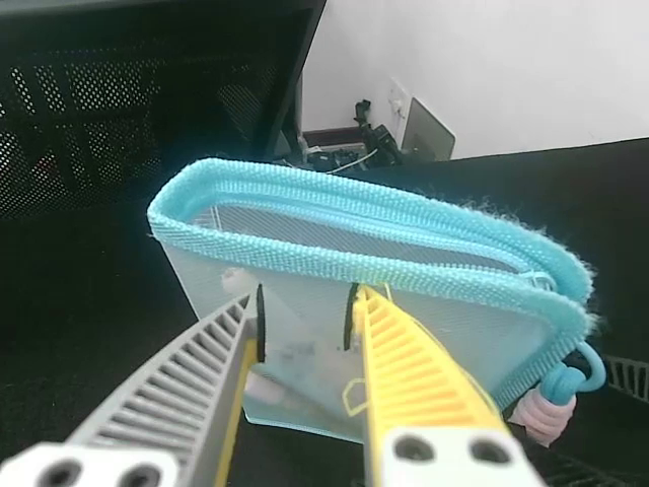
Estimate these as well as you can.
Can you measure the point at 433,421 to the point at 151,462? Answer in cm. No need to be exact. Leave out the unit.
5
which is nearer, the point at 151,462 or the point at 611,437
point at 151,462
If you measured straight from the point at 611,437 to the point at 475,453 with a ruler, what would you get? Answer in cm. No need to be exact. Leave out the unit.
30
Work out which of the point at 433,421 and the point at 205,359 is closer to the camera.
point at 433,421
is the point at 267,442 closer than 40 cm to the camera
yes
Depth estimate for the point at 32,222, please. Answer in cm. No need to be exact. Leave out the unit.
49
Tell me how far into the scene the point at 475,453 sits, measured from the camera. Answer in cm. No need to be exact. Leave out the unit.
8
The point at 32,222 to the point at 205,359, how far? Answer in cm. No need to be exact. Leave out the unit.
47
